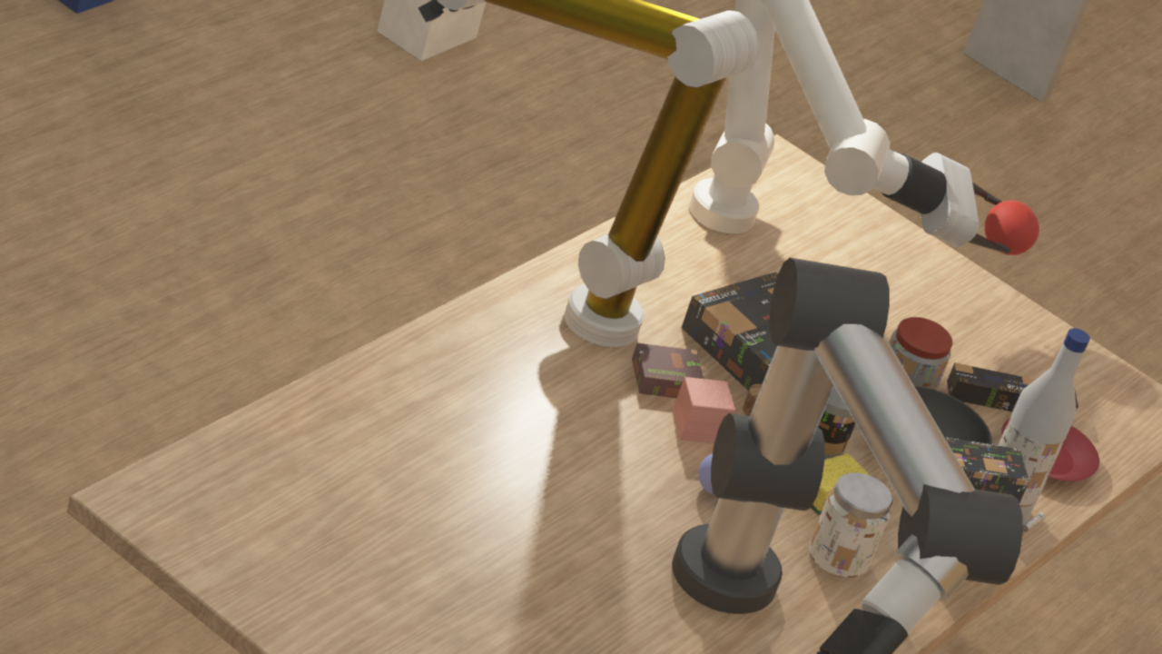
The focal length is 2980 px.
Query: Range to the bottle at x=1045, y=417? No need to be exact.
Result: Roughly 3.9 m
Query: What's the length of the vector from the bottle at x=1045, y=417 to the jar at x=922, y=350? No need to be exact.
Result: Roughly 0.3 m
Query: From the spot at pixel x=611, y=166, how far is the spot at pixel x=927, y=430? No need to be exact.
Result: Roughly 2.7 m
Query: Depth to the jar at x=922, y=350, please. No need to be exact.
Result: Roughly 4.1 m
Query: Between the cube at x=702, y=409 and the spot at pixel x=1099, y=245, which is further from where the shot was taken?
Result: The spot at pixel x=1099, y=245
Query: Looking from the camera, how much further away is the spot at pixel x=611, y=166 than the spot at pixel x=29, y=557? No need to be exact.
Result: Roughly 1.3 m
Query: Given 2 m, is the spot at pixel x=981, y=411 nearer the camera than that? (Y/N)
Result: N
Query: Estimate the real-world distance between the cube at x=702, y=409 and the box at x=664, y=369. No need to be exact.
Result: Roughly 0.1 m
